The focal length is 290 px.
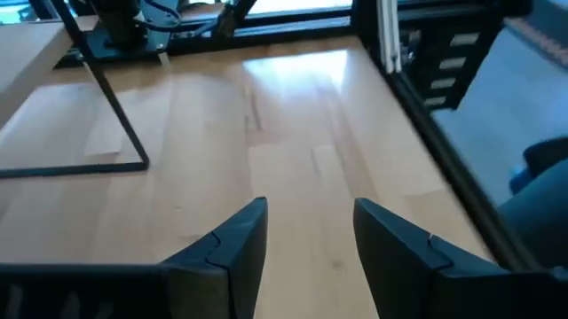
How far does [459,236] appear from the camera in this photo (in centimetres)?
24.5

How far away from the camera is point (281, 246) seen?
24.5cm

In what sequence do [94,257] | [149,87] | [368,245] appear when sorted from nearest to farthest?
[368,245] < [94,257] < [149,87]

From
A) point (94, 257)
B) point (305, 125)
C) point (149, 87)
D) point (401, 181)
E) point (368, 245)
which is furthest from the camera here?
point (149, 87)

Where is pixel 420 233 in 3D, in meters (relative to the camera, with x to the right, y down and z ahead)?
(0.035, 0.019, 0.075)

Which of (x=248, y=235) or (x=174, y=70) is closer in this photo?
(x=248, y=235)

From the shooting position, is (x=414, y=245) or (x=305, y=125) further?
(x=305, y=125)

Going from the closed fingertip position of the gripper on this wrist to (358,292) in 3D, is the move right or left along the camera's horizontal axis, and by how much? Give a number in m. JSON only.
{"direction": "right", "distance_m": 0.045}

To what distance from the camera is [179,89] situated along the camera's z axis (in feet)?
1.266

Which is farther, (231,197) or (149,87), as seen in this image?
(149,87)

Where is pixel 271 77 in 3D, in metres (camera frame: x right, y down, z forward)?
(-0.021, -0.117, 0.396)

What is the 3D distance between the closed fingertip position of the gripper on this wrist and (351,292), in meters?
0.142

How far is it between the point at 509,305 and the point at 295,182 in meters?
0.245

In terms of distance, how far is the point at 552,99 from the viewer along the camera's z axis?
5.020 ft

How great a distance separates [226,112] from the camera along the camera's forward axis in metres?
0.353

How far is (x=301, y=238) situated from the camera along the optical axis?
248mm

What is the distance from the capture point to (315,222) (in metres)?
0.258

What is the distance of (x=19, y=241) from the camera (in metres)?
0.255

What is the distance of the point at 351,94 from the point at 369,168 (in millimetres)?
121

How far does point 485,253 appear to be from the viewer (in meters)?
0.236

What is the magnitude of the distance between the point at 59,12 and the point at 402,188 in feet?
1.010

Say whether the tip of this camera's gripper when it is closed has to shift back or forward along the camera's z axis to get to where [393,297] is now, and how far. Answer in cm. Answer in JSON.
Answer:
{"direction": "back", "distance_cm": 3.4}

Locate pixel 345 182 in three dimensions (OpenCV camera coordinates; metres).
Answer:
(0.058, 0.020, 0.284)

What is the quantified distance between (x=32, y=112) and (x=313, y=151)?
368 millimetres

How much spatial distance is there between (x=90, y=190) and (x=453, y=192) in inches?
14.14

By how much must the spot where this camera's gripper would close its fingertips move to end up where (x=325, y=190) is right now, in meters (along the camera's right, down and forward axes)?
(0.027, 0.009, 0.169)

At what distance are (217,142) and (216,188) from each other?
63 millimetres
